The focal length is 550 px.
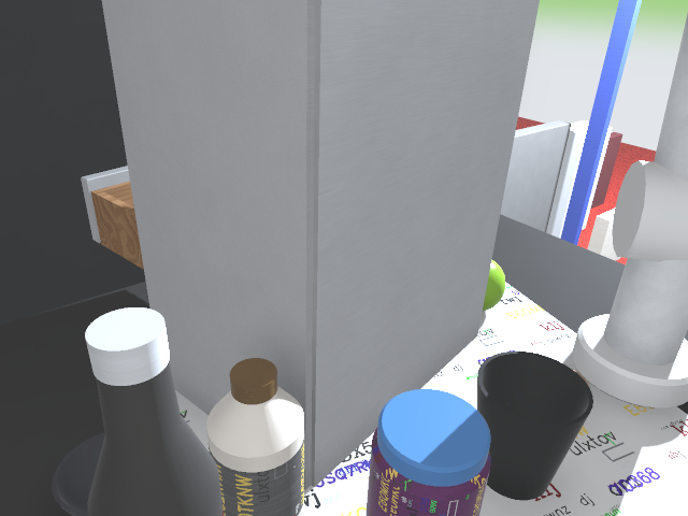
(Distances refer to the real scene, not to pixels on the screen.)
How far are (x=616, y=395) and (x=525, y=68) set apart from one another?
319 millimetres

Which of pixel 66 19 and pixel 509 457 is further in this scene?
pixel 66 19

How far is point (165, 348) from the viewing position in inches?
8.73

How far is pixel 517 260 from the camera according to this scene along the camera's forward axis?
2.575ft

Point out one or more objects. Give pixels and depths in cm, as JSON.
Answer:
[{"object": "bottle", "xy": [258, 444], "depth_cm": 34.0}, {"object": "jar", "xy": [428, 457], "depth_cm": 30.3}, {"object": "cup", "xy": [535, 399], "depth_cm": 45.1}]

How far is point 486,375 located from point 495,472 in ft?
0.240

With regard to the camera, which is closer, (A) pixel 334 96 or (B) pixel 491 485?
(A) pixel 334 96

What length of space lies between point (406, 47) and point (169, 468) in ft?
0.870

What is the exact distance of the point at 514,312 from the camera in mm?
661

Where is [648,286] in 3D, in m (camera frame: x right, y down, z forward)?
(0.277, 0.026, 0.496)

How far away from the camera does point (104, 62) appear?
671mm

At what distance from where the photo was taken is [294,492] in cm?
37.4

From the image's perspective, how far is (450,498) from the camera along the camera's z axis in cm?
30.4

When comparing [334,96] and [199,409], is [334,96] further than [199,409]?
No

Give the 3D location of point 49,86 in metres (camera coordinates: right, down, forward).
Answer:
(-0.346, -0.202, 0.644)

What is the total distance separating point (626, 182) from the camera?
51.5 centimetres

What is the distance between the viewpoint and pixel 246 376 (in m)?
0.345

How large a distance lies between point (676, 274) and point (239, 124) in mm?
397
